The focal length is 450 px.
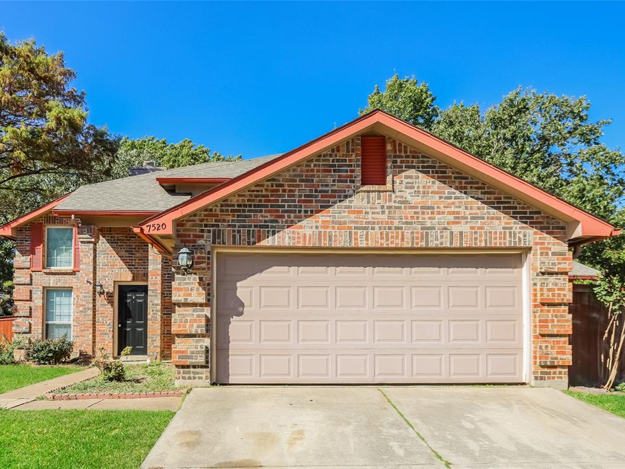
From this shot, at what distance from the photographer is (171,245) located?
941 cm

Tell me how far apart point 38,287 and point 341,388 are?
1065 centimetres

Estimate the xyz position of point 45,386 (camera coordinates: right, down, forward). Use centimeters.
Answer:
(-552, 314, 931)

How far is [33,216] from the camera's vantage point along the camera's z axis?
13.9 metres

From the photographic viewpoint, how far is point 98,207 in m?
12.7

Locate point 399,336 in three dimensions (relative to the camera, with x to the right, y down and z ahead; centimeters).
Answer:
(166, 194, 855)

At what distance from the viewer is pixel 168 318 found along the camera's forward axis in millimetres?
12308

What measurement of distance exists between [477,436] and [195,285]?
203 inches

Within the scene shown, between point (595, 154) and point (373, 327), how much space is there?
13.0 metres

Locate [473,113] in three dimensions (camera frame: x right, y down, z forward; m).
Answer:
(7.76, -5.85, 21.74)

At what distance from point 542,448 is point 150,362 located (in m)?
9.46

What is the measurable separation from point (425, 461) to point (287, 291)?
414 cm

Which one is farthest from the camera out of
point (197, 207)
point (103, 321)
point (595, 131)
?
point (595, 131)

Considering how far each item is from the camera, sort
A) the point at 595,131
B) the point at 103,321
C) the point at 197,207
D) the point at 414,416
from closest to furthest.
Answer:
the point at 414,416, the point at 197,207, the point at 103,321, the point at 595,131

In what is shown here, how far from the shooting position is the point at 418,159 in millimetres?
8545

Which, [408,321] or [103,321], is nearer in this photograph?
[408,321]

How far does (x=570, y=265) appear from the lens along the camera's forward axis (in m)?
8.39

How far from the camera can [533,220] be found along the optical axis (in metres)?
8.48

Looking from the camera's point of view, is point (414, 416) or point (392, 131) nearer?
point (414, 416)

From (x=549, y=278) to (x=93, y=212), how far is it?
11345mm

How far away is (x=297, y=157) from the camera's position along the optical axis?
27.1 feet

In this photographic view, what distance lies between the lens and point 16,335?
46.3 ft

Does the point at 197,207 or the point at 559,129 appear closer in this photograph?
the point at 197,207
